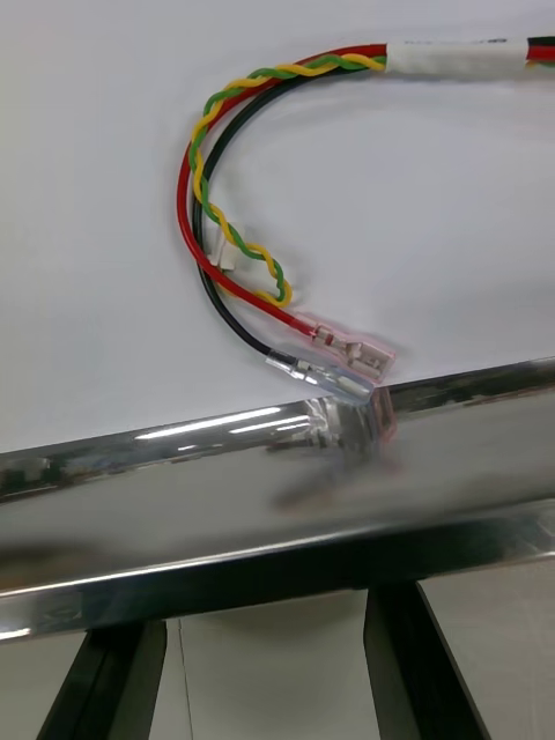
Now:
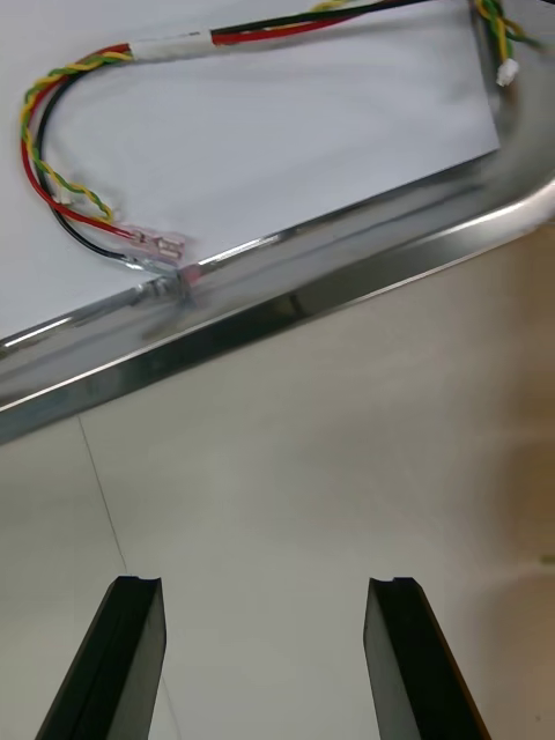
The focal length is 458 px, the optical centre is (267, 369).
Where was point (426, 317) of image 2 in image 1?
out of view
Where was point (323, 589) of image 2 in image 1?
out of view
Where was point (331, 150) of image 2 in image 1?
out of view
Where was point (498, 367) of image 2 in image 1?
out of view
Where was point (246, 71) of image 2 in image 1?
out of view
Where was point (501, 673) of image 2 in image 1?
out of view
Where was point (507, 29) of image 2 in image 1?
out of view
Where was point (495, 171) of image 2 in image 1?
out of view
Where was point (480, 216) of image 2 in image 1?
out of view
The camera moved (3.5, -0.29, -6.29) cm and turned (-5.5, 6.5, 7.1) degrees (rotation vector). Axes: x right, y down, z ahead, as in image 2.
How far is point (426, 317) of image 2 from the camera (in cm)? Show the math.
Match in image 1: out of view, so can't triangulate
Depth by eye: about 17.1 cm
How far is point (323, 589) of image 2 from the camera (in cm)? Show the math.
Match in image 1: out of view, so can't triangulate
Depth by eye: about 20.3 cm
